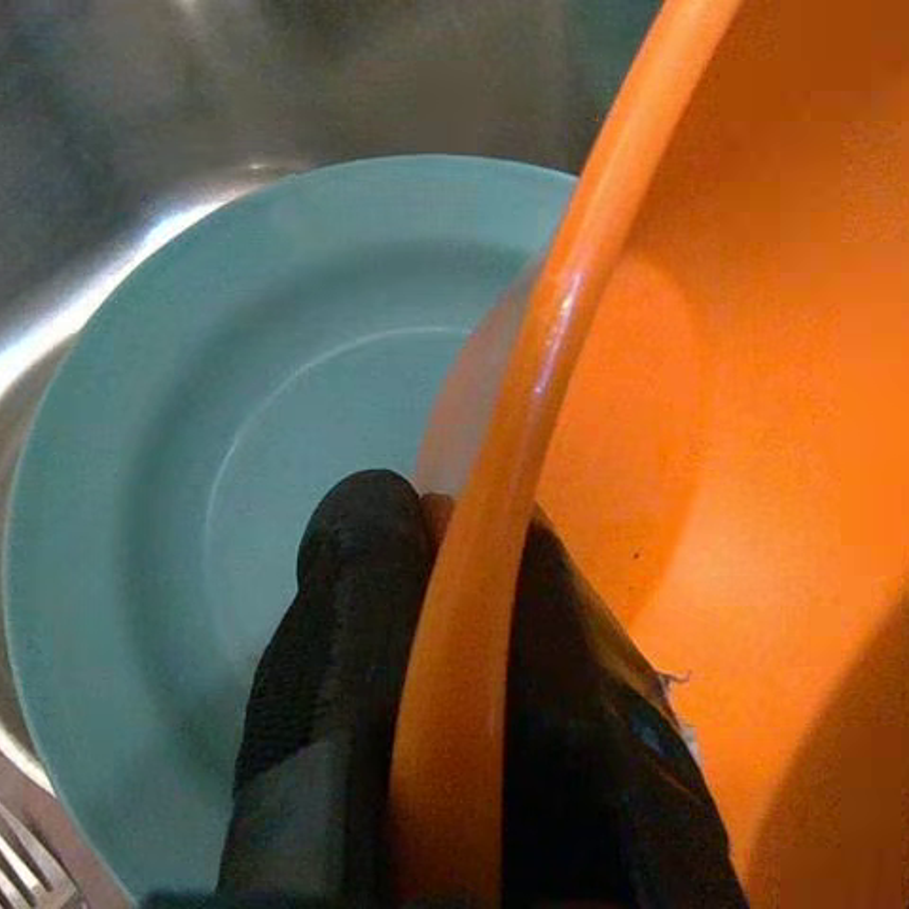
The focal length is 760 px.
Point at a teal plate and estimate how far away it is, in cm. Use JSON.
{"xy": [184, 476], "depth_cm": 20.7}
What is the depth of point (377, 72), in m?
0.282
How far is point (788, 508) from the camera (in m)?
0.160
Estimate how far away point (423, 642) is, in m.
0.060
